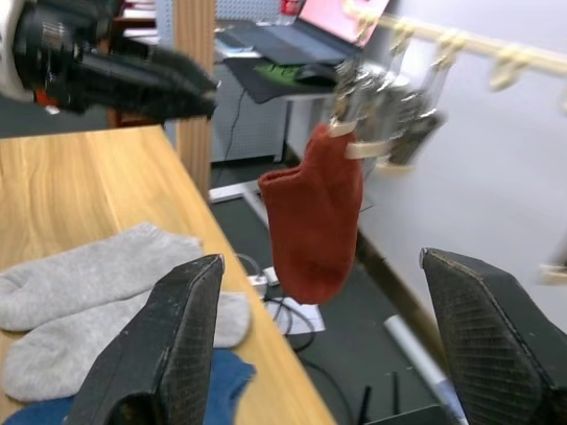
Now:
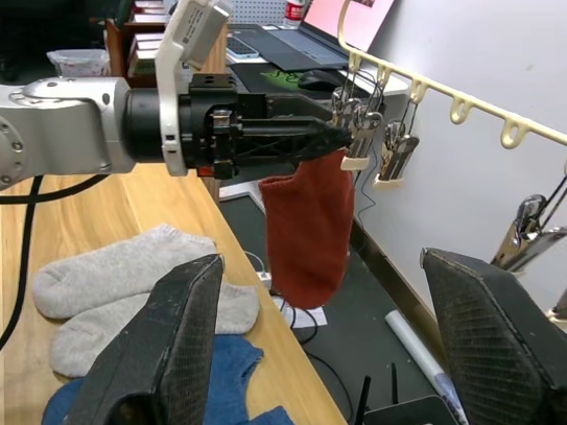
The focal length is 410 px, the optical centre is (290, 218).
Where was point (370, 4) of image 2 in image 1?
out of view
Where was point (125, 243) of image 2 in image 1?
[100, 244]
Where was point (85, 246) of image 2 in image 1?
[53, 248]
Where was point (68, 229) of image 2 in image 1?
[35, 228]
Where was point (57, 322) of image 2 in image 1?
[15, 335]
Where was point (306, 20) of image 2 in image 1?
[301, 15]
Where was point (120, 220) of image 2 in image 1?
[96, 219]
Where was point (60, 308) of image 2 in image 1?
[18, 319]
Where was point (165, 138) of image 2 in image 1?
moved
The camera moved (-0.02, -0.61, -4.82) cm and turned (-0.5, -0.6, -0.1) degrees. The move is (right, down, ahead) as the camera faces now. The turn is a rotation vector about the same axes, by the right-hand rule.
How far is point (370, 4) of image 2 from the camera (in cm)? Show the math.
In image 1: out of view, so can't triangulate
Depth by eye ≈ 115.6 cm
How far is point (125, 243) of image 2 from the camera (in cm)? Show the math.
In image 1: (100, 244)
Lens distortion: small
With the camera's turn undone = (100, 244) rotated by (0.5, 0.6, 0.1) degrees = (105, 240)
Disparity in x = 105 - 125 = -20 px
Pixels from centre = 105 - 290 = -185 px
Depth = (focal length × move right - pixels from centre × move ahead) / disparity = (410 × (-0.02) - (-185) × (-4.82)) / (-20) = (-8.2 - 891.7) / (-20) = -899.9 / (-20) = 45.0 cm
